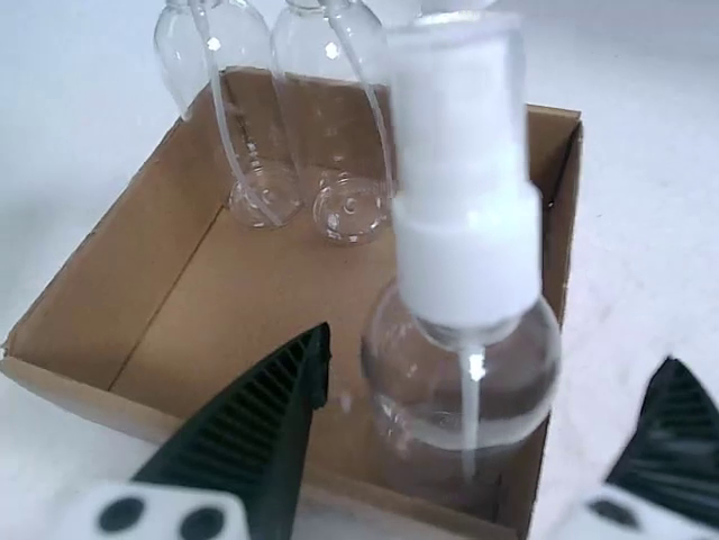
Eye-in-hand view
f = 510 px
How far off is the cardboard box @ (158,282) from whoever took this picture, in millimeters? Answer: Looks like 217 millimeters.
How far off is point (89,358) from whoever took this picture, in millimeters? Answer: Looks like 189 millimeters.
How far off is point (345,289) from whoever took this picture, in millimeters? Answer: Looks like 221 millimeters.
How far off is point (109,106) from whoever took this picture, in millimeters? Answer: Looks like 320 millimeters.
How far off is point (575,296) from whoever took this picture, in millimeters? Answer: Looks like 213 millimeters.
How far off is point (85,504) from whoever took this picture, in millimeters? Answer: Looks like 72 millimeters.
